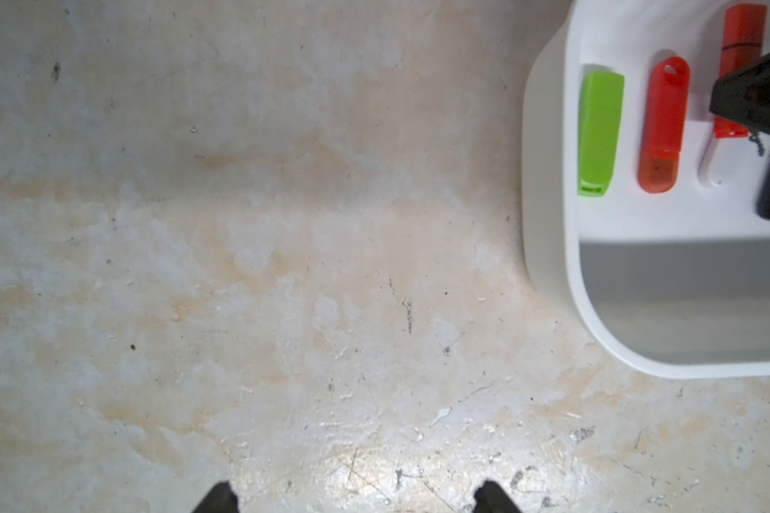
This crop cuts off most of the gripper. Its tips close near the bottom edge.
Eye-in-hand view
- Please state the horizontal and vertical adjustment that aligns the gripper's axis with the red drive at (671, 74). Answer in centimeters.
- 15.7cm to the right, 7.4cm up
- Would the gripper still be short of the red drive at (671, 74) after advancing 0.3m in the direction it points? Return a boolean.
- false
